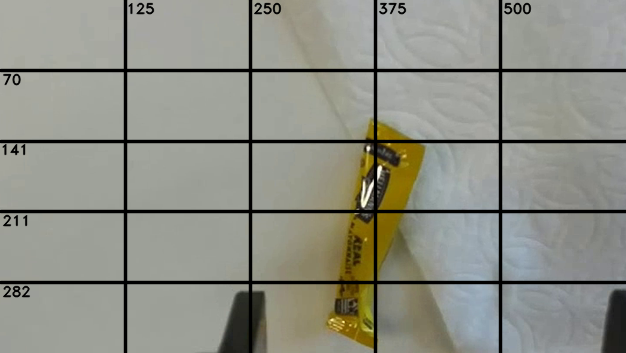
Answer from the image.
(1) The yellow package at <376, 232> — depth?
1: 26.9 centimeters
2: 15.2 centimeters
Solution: 1
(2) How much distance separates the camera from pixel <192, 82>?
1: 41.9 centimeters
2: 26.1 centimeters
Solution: 2
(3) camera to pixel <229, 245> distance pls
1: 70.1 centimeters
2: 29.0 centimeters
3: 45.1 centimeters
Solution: 2
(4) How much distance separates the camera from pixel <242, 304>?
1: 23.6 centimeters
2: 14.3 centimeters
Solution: 2
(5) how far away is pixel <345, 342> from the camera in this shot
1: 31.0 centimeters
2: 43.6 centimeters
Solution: 1
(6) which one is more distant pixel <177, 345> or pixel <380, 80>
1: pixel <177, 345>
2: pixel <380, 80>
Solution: 1
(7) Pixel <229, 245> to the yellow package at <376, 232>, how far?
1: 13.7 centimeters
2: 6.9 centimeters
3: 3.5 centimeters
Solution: 2
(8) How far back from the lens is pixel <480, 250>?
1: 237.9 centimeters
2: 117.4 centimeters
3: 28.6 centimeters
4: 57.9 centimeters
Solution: 3
